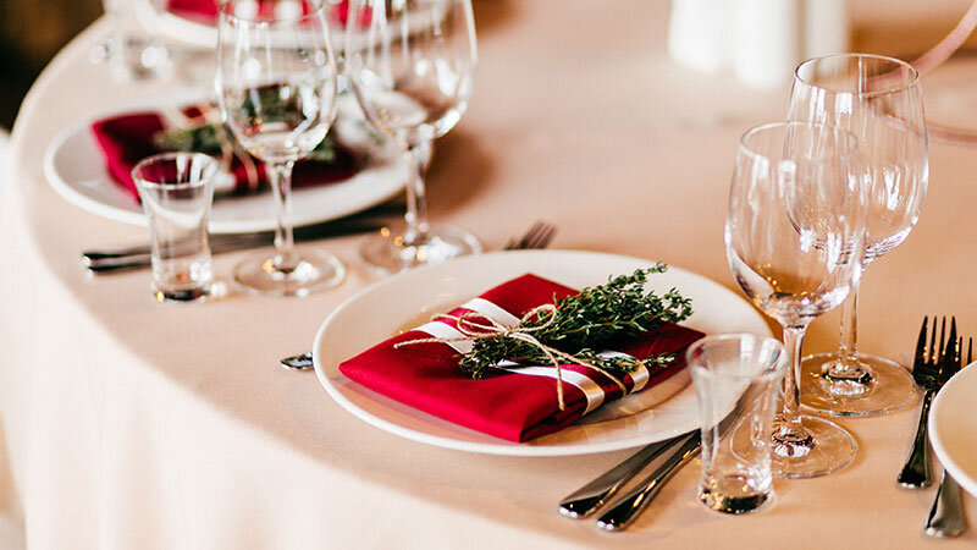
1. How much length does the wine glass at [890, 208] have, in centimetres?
19.3 cm.
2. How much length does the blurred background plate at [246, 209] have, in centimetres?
25.7 cm.
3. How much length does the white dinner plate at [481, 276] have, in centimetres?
26.6 cm.
